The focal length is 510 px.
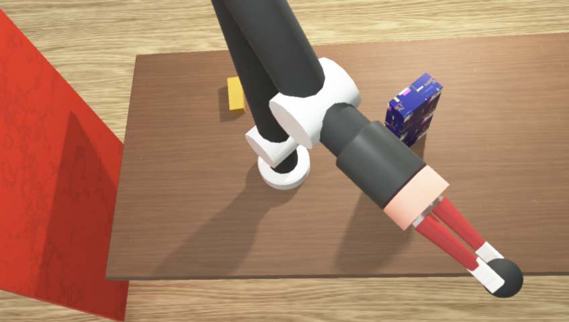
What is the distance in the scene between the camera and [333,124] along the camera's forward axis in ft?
1.95

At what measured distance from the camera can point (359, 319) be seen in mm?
1549

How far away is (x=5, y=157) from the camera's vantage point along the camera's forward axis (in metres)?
1.05

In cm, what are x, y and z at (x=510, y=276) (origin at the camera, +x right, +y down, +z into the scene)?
(23.7, 12.1, 54.0)

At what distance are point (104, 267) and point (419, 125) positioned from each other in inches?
39.77

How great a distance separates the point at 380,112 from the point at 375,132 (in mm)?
493

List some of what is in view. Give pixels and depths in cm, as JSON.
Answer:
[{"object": "ball", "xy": [508, 276], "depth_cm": 54.0}, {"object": "block", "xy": [235, 96], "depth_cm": 108.1}, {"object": "box", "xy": [413, 109], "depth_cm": 85.7}]

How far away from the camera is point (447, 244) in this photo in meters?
0.54

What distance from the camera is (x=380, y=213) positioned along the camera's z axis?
3.203ft

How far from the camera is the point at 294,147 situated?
0.89 metres

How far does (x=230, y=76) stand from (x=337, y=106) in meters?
0.57

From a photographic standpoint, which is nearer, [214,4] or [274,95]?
[214,4]

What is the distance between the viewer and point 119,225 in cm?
101.7

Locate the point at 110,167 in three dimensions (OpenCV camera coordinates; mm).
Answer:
(-524, 19, 1548)

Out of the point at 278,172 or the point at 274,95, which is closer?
the point at 274,95

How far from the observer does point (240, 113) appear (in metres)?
1.09

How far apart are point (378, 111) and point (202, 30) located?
3.843ft

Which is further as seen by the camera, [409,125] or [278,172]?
[278,172]
